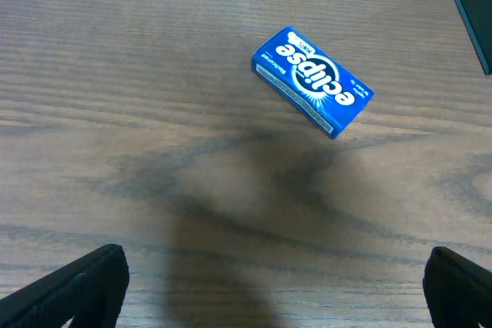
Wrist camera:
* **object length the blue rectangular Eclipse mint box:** 0.076 m
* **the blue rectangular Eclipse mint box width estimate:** 0.038 m
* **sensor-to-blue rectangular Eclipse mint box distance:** 0.209 m
